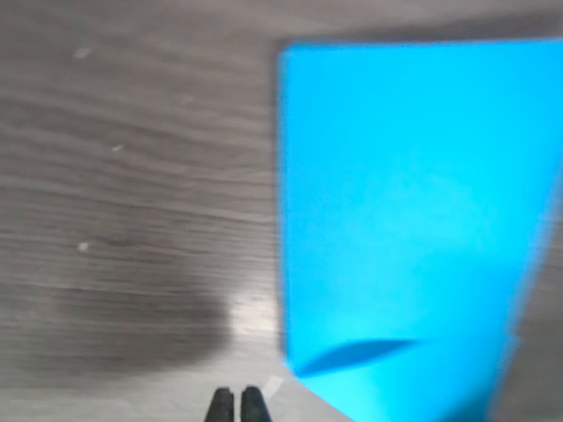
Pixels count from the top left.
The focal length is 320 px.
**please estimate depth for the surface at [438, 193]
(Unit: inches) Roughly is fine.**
4 in

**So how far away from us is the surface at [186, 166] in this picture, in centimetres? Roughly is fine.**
9 cm

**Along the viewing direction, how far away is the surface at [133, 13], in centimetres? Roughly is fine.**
7 cm

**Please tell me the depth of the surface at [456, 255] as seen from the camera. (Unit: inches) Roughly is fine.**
5 in

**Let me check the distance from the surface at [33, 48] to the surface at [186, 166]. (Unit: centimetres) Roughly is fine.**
4 cm

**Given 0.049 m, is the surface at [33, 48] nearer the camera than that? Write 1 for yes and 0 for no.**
0

